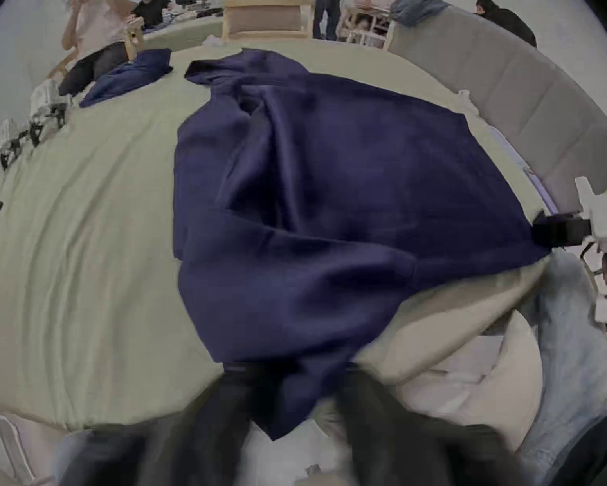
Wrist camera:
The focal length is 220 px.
Q1. Between the spot at pixel (x=401, y=87) and the spot at pixel (x=339, y=110), how far is it in centimetres?
A1. 41.2

Q2. Between the spot at pixel (x=131, y=220) and the spot at pixel (x=128, y=108), how far is it in centimetres?
A2. 34.4

Q3. Between the spot at pixel (x=442, y=98) and the spot at pixel (x=141, y=139), how far is it in centimetres?
A3. 79.6

Q4. Please report how much more distance separates the camera from the spot at pixel (x=401, y=87) than from the spot at pixel (x=141, y=139). Report lengths in centimetres.
A4. 22.3

Q5. Guess how far the spot at pixel (x=442, y=98) is from the lens. Report lengths in centimetres.
A5. 52.8

Q6. From the camera, how far is the spot at pixel (x=128, y=108) in centimetres?
A6. 32.3

